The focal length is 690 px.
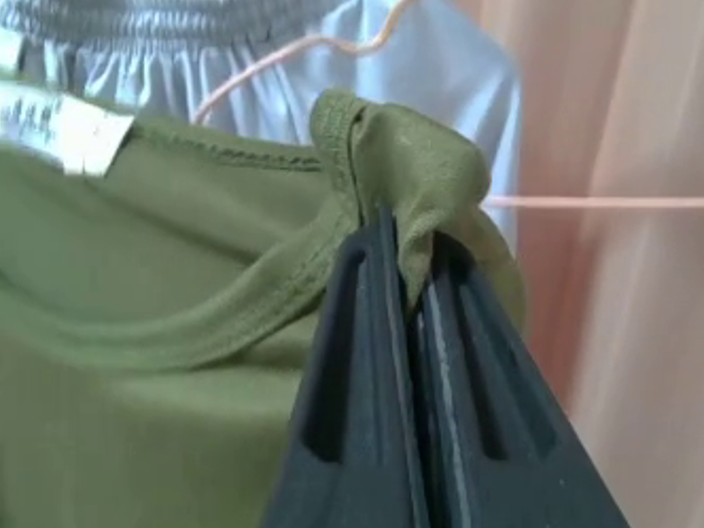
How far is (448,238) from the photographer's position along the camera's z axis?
0.370 feet

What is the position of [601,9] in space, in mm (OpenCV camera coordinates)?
(245, -249, 673)

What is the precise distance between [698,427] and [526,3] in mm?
463

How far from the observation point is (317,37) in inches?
19.54

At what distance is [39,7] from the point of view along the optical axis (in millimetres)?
467

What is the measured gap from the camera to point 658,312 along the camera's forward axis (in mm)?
676

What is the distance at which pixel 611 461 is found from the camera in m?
0.759

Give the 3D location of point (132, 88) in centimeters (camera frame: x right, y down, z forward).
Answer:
(-15.4, -12.4, 48.4)

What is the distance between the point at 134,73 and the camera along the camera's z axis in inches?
19.07

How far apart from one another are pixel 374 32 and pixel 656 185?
0.318 m

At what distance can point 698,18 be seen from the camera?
1.905ft

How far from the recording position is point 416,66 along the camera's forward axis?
0.506 meters

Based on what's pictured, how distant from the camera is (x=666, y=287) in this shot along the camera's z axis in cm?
66.4

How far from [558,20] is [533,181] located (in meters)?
0.163

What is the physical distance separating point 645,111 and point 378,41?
295mm

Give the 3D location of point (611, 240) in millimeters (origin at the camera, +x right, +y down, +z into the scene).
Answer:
(261, -23, 686)
